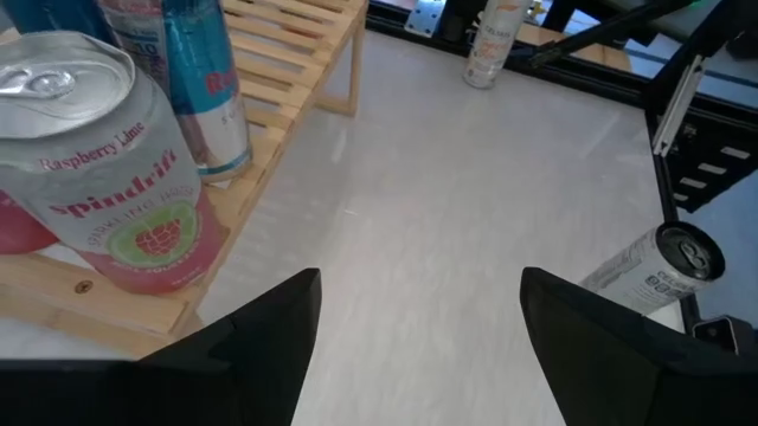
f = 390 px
vertical offset of the pink raspberry-lime can located at (101, 178) from the tool axis in the gripper frame? 2.3 cm up
Identify whether the pink raspberry-lime can located at (101, 178) is left or right of the gripper in the image. left
What's the approach distance from the fingertips to the pink raspberry-lime can located at (101, 178)? 3.1 cm
Is the blue can located at (203, 82) sitting left or right of the fingertips? left
Compute the up-down displacement of the blue can located at (203, 82) from the gripper's pointing axis in the gripper's own frame. 5.4 cm up
